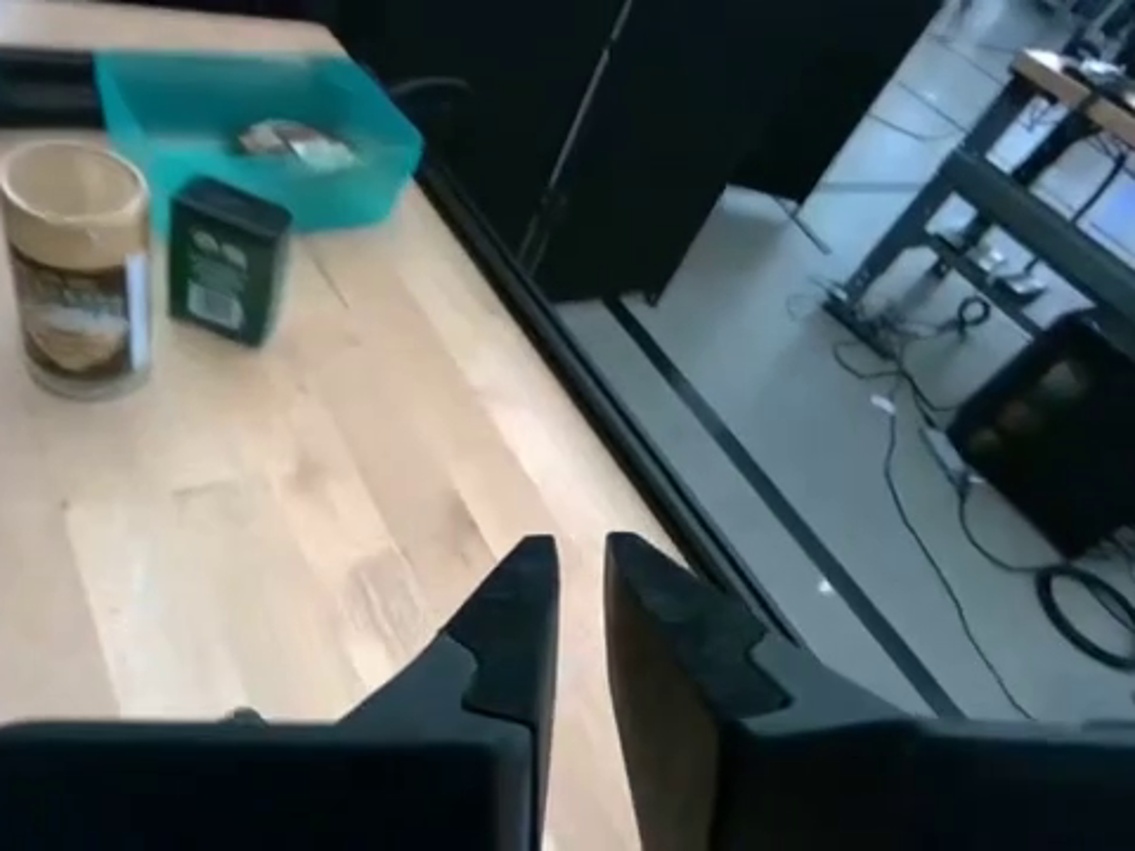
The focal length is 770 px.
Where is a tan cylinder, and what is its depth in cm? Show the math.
Position in the image: (69, 187)
Edges: (72, 142), (77, 395)
Apparent span = √((77 − 72)² + (395 − 142)²) = 253 px
True span ≈ 11.9 cm
Distance = focal length × true span ÷ apparent span = 770 × 11.9 ÷ 253 = 36.2 cm
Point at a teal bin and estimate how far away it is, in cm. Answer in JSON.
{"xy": [180, 98], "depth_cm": 52.8}
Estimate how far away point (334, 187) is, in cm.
50.6
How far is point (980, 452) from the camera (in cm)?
213.2
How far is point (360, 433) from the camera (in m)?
0.429
